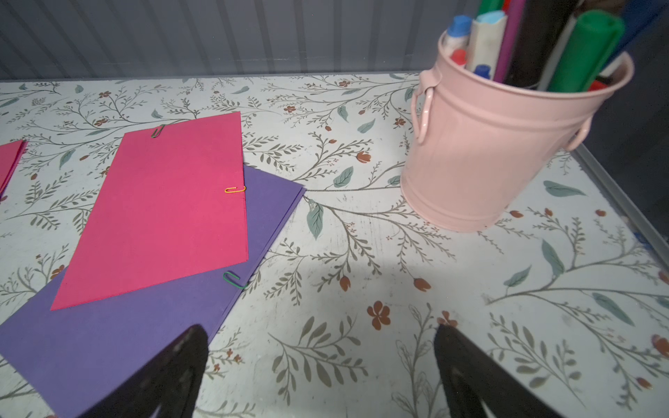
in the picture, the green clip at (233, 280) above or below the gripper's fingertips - above
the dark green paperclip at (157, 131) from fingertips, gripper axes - 21.1 cm left, 3.4 cm up, 23.8 cm forward
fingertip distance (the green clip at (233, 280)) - 11.2 cm
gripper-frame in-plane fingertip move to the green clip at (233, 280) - 7.2 cm left, 4.2 cm down
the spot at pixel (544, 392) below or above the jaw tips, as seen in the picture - below
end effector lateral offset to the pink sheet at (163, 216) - 15.1 cm left
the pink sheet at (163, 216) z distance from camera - 21.9 cm
